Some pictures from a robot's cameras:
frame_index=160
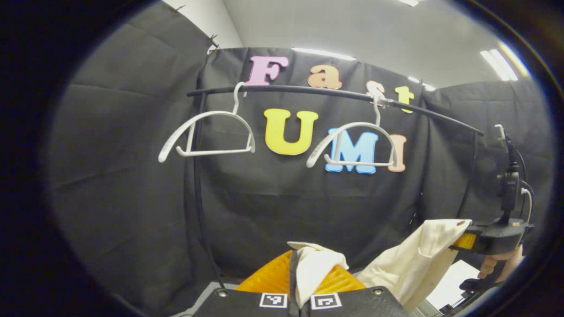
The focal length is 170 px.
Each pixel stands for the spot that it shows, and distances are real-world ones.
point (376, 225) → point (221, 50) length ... 2038 millimeters
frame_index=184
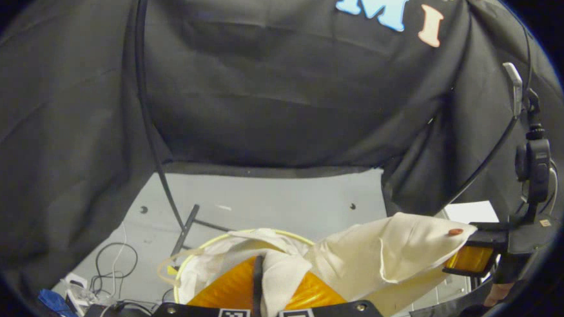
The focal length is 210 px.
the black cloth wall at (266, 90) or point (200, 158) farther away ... point (200, 158)
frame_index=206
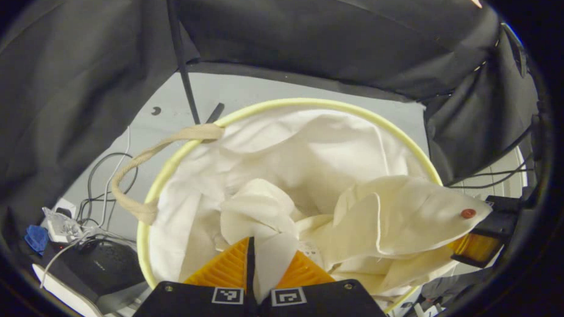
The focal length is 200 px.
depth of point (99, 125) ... 495 millimeters
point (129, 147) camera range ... 593 millimeters
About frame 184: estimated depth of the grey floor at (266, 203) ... 1090 millimeters
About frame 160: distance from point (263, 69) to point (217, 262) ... 1702 millimeters
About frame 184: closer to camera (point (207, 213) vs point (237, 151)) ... point (207, 213)
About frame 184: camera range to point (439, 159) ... 924 millimeters
